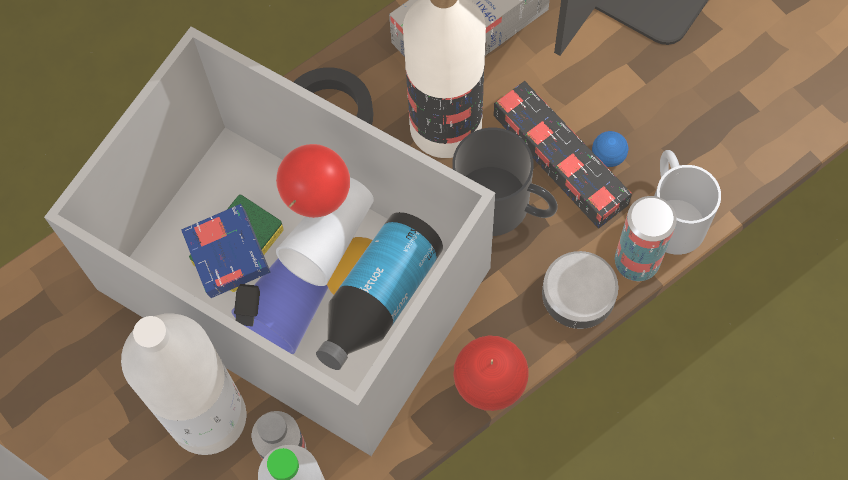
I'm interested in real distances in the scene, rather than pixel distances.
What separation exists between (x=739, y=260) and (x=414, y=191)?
0.933m

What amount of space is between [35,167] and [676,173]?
1244 millimetres

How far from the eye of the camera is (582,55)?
5.542 feet

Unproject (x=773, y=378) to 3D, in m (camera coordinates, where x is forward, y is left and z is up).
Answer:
(2.168, -0.558, -0.221)

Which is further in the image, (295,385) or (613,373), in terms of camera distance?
(613,373)

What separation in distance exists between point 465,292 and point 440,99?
217 mm

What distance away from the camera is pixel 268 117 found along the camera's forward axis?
5.057ft

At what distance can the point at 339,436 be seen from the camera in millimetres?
1515

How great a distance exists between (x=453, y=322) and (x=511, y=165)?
0.670ft

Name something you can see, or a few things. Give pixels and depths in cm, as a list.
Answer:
- ball (610, 148): 159.6 cm
- box (225, 251): 149.8 cm

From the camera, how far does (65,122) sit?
2365mm

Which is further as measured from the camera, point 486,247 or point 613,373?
point 613,373

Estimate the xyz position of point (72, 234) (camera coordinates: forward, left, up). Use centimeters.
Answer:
(137.8, 35.6, 0.6)

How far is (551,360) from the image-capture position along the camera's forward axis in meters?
1.545

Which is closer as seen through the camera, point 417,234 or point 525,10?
point 417,234

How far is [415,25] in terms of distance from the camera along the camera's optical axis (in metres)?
1.417

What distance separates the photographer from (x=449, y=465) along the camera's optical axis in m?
2.127

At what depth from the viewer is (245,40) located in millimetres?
2417
